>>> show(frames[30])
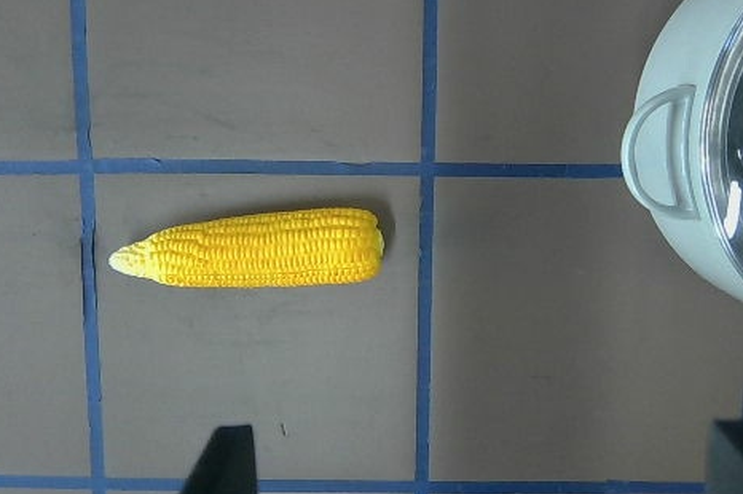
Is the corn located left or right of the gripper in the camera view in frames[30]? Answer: Left
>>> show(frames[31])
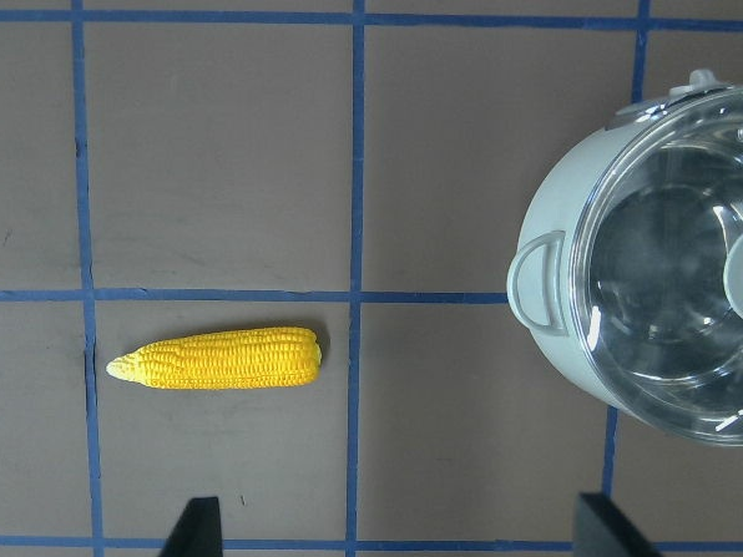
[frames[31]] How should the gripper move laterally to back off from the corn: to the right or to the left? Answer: Right
